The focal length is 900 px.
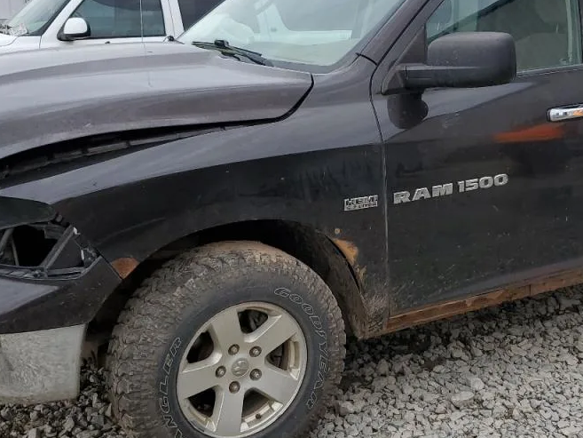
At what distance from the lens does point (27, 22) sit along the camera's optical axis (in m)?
8.89

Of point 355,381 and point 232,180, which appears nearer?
point 232,180

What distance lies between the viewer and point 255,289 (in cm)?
310

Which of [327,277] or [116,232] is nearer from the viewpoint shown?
[116,232]

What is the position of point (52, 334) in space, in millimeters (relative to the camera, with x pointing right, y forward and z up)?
(-745, 2922, -363)

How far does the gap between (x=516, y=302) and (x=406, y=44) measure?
205cm

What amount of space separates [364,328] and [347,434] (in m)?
0.45

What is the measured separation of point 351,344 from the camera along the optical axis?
174 inches

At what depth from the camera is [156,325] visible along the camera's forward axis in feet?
9.84

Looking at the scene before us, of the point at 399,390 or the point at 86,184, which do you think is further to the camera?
the point at 399,390

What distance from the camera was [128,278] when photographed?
10.4 feet

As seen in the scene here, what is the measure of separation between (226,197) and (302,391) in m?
0.79

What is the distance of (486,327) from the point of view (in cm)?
456

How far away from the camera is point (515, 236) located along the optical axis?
3648 millimetres

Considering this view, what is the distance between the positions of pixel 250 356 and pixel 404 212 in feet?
2.56

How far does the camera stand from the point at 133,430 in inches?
120

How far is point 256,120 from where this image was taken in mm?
3126

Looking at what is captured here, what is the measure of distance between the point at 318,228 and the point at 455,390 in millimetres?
1173

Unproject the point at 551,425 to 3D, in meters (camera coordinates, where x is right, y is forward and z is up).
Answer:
(1.06, 3.59, -0.85)

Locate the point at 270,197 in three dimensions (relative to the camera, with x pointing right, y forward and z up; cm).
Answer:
(-7, 311, 7)

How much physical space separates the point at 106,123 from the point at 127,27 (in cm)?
600
